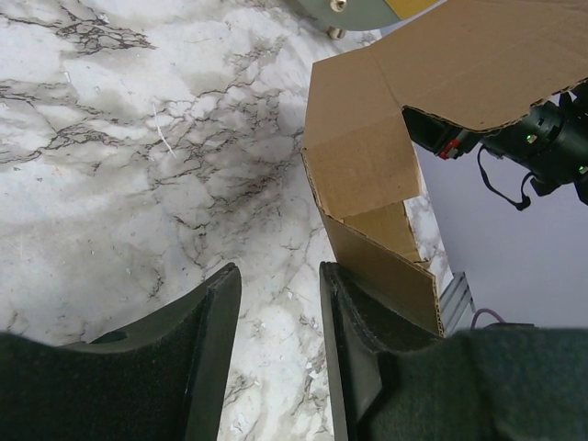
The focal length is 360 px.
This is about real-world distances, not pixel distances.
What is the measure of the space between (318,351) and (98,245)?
223mm

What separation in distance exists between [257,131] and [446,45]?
216 mm

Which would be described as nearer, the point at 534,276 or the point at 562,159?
the point at 562,159

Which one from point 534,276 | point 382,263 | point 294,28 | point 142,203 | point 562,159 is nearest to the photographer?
point 382,263

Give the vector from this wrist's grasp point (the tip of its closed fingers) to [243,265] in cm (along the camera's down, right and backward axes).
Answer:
(1.4, -3.7, -14.7)

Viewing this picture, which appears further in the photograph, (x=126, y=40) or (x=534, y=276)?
(x=534, y=276)

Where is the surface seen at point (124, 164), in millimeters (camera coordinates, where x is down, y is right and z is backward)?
(-39, -113, -234)

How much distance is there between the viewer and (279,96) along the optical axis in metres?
0.389

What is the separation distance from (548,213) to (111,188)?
0.717 m

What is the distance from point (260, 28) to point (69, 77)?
0.233 metres

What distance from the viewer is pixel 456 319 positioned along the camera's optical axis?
2.232 ft

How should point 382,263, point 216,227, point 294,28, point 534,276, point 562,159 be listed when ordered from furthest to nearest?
point 534,276, point 294,28, point 562,159, point 216,227, point 382,263

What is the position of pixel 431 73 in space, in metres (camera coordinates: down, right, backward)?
(-0.064, 0.056, -0.151)

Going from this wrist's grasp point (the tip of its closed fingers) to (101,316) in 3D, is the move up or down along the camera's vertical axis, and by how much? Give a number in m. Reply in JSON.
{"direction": "down", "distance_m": 0.034}

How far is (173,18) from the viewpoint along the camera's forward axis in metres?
0.294

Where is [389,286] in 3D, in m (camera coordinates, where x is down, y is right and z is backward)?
(0.021, 0.031, -0.122)

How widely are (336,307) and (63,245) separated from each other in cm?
17.0

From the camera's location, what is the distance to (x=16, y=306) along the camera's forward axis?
175mm

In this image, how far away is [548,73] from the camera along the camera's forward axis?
11.9cm

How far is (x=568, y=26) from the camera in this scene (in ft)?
0.425

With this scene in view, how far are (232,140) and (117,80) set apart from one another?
102 millimetres

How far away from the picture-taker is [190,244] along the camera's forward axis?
26.1 cm

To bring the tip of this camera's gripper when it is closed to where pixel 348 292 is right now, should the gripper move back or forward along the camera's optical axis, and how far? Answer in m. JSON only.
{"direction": "back", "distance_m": 0.044}

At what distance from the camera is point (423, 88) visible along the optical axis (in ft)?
0.480

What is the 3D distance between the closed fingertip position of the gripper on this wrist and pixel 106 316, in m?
0.123

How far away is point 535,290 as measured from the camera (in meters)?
0.693

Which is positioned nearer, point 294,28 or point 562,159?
point 562,159
